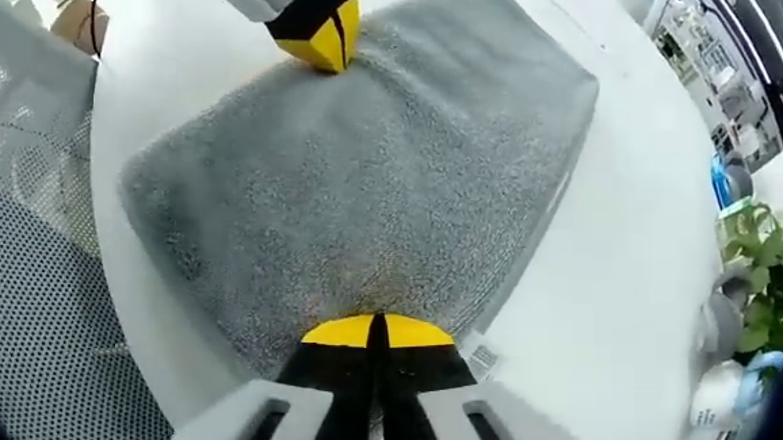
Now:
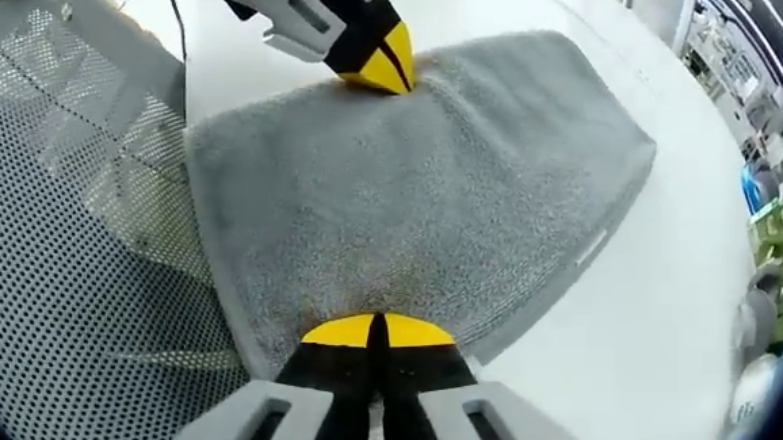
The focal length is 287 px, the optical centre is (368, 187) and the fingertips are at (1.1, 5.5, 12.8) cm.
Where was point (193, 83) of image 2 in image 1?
[102, 110]
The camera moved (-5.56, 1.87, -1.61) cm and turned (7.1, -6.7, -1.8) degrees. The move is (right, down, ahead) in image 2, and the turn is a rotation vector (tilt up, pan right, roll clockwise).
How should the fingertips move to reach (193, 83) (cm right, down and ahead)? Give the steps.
Same point in image 1: (102, 110)
Lens distortion: too large to triangulate
Depth by eye ≈ 19.9 cm
Right of the camera ≈ -14.9 cm
Down from the camera ≈ -8.8 cm
Offset = (right, down, depth) − fingertips = (-14.9, -8.8, 19.9) − (1.1, 5.5, 12.8) = (-16.0, -14.3, 7.1) cm
Between the fingers? no
